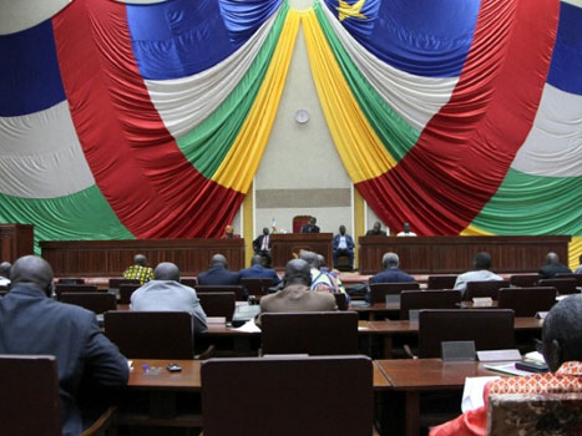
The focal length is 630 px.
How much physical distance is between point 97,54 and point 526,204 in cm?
884

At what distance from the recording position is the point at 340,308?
4436mm

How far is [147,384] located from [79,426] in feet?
0.92

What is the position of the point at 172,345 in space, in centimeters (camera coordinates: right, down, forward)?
(-59, 64, 316)

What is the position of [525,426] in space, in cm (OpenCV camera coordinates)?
(43, 39, 115)

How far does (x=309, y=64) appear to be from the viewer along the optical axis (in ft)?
42.0

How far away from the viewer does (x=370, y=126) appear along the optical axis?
12163mm

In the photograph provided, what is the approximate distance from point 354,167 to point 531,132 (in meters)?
3.49

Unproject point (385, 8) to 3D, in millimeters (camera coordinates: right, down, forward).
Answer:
(1822, -4038, 12033)

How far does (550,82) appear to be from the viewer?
39.7 ft

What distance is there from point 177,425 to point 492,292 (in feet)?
11.1

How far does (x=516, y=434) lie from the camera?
116cm

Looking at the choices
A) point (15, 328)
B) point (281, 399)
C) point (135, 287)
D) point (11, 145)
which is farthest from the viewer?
point (11, 145)

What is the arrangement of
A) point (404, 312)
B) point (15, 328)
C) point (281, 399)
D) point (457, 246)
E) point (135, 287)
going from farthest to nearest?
point (457, 246) → point (135, 287) → point (404, 312) → point (15, 328) → point (281, 399)

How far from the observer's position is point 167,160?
12151 mm

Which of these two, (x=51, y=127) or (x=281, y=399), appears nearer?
(x=281, y=399)

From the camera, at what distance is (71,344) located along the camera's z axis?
204 centimetres

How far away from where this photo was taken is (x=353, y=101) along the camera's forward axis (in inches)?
483

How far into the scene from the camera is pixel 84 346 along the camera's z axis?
6.73 ft

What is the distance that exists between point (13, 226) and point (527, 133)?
31.1 feet

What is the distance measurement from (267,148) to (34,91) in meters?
4.76

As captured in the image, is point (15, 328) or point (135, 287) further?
point (135, 287)

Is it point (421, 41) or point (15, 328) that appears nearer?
point (15, 328)
